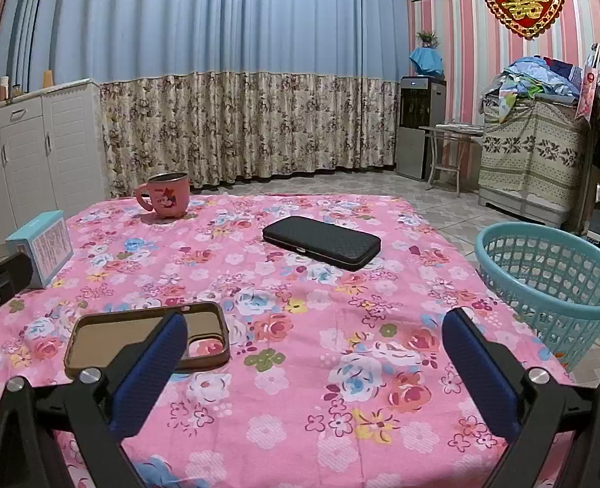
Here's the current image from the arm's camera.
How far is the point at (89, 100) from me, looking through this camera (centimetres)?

129.7 cm

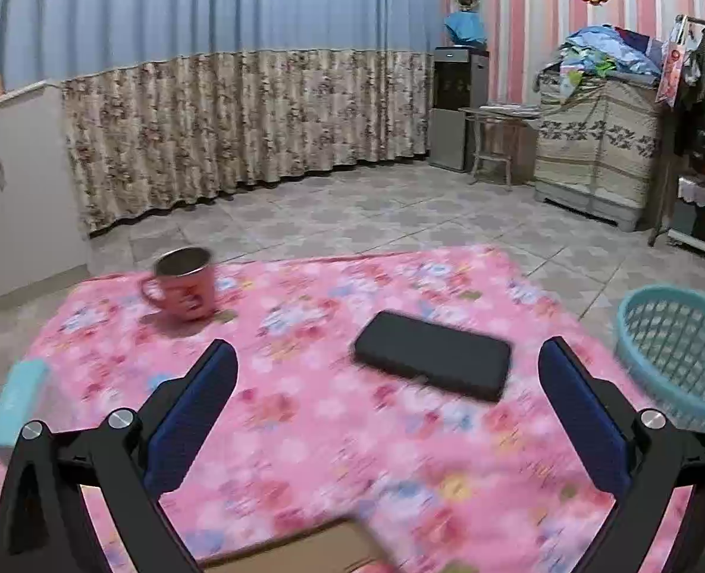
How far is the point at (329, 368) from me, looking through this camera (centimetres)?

35.8 cm

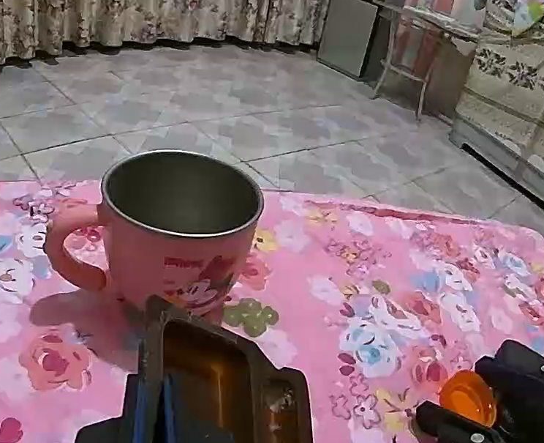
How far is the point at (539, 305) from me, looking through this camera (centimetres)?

35.5 cm

